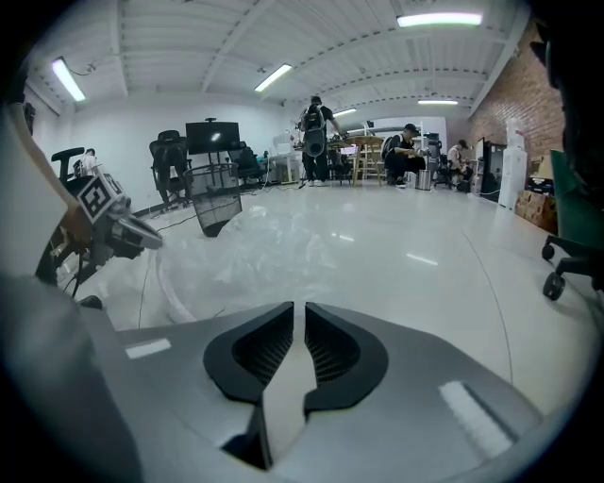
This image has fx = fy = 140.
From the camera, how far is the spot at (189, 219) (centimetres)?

About 93.0 cm.

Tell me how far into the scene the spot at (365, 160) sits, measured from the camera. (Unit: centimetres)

Depth: 435.5 cm.

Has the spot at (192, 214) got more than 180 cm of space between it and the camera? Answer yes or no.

No

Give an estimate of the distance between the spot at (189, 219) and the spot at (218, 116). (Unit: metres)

My estimate is 3.478 m.

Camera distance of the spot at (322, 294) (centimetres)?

About 23.4 cm from the camera.

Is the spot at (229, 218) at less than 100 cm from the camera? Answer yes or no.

Yes

